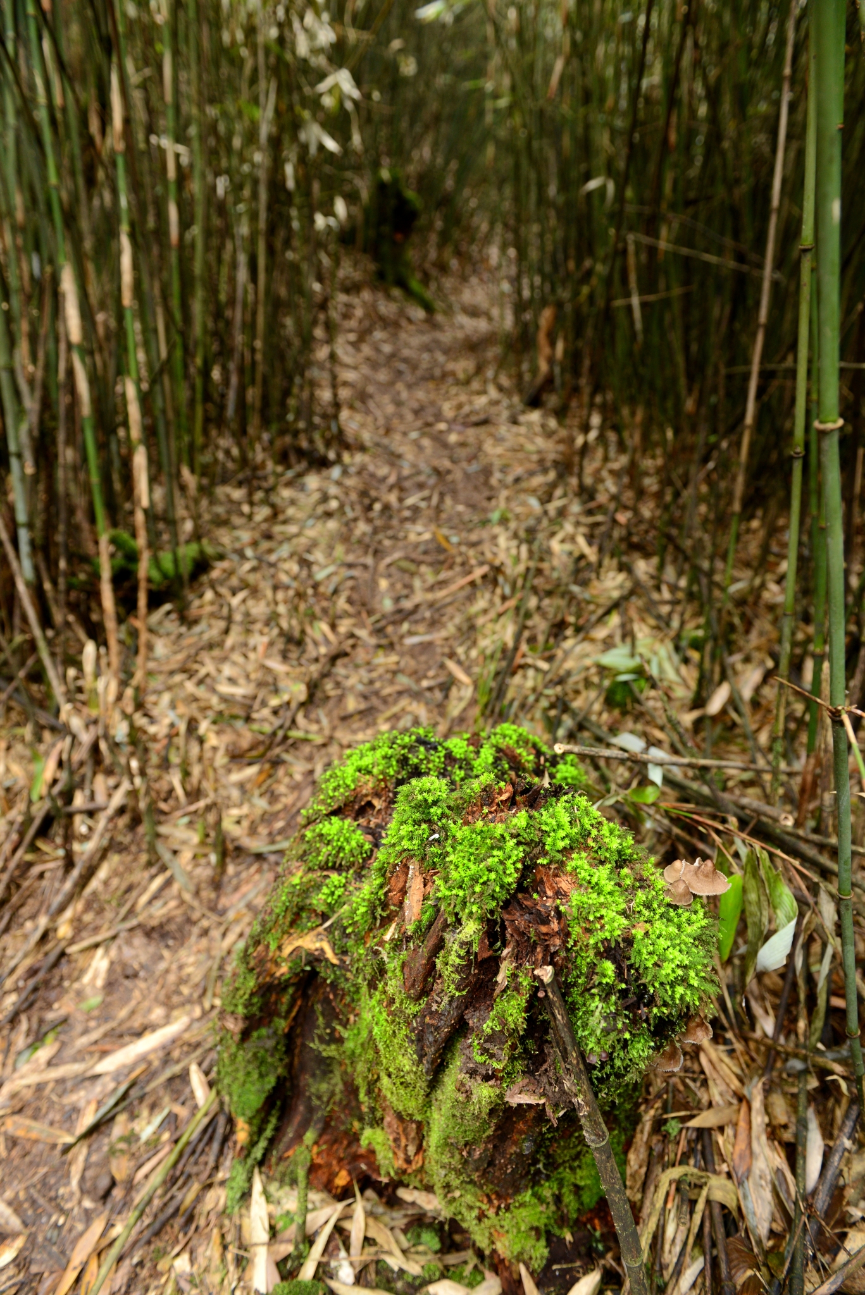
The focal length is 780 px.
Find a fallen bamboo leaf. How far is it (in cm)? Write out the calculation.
Position in the image: (760, 1165)
Edge pixels: (757, 1080), (764, 1245)
Size in pixels = sqrt((764 - 757)^2 + (1245 - 1080)^2) = 165 px
True size ≈ 13.1 cm
Depth = focal length * true size / size in pixels = 780 * 13.1 / 165 = 61.9 cm
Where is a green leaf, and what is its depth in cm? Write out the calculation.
Position in the image: (753, 912)
Edge pixels: (748, 983), (753, 852)
Size in pixels = sqrt((753 - 748)^2 + (983 - 852)^2) = 131 px
True size ≈ 9.3 cm
Depth = focal length * true size / size in pixels = 780 * 9.3 / 131 = 55.4 cm
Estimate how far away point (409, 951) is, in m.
0.541
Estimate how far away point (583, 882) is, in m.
0.512
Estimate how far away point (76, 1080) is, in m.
0.816
